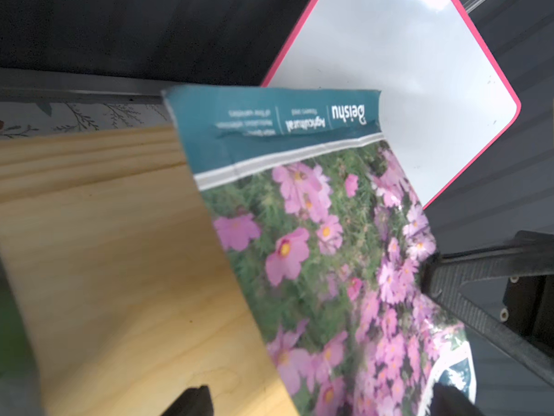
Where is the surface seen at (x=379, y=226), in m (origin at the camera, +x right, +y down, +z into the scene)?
(0.044, 0.008, 0.127)

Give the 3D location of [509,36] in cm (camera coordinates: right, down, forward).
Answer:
(38.4, -26.4, 47.6)

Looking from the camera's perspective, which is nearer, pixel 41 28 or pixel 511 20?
pixel 41 28

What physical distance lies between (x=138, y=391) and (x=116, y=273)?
42 millimetres

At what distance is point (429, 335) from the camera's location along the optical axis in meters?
0.138

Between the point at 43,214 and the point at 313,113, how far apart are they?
0.104 meters

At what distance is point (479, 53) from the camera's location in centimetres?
34.7

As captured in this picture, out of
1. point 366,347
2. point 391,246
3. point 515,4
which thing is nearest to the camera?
point 366,347

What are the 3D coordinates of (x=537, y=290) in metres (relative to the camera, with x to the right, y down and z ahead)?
(0.137, 0.040, 0.143)

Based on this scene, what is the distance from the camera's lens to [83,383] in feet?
0.362

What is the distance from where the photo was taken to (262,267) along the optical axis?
0.090 m

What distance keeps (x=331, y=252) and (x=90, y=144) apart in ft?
0.342

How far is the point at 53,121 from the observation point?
33.8 cm

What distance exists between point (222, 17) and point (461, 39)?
0.276 metres

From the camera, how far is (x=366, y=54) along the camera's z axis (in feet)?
1.081

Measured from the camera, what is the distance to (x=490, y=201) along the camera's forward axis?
1.747 ft

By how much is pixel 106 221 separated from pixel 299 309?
8.6cm

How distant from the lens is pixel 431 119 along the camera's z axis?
1.298ft

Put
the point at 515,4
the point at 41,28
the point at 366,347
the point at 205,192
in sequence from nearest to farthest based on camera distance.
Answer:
the point at 205,192 → the point at 366,347 → the point at 41,28 → the point at 515,4

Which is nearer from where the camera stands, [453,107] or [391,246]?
[391,246]

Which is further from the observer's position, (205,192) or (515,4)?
(515,4)

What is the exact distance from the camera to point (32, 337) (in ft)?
0.353

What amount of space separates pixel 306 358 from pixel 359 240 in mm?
47
